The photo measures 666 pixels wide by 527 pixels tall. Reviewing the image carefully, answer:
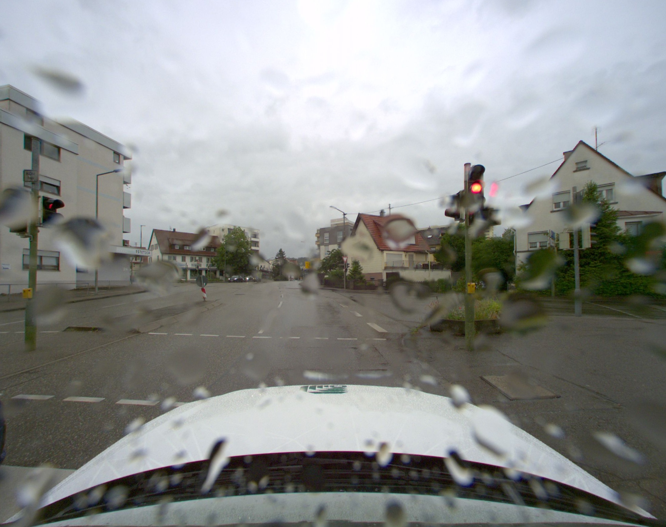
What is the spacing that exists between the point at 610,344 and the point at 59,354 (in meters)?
10.3

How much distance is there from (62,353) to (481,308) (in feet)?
29.4

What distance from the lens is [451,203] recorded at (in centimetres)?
617

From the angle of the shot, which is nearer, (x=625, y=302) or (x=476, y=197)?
(x=476, y=197)

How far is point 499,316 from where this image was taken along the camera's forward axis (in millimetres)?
7631

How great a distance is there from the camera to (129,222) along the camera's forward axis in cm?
3151

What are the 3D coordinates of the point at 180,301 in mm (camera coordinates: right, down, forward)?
(-7495, 1839, 13825)

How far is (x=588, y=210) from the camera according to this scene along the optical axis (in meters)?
19.6

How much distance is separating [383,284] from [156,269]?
61374 millimetres

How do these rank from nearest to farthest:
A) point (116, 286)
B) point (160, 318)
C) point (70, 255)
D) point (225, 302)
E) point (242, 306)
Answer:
point (160, 318)
point (242, 306)
point (225, 302)
point (70, 255)
point (116, 286)

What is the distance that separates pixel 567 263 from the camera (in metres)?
20.5

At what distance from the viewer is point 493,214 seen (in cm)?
539

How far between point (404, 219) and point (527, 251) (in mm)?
17608

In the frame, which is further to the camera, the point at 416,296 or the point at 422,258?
the point at 422,258

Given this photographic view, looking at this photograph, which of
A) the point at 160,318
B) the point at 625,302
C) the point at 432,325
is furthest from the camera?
the point at 625,302

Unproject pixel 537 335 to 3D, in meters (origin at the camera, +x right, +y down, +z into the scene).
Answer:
(4.48, 1.58, 6.54)

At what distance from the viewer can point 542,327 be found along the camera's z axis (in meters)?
7.57

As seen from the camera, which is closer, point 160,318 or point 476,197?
point 476,197

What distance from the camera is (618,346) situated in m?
5.50

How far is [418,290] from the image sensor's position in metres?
26.3

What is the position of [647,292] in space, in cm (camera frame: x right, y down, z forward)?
(1812, 169, 1760)

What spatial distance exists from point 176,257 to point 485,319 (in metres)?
76.0

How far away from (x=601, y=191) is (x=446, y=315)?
65.9ft
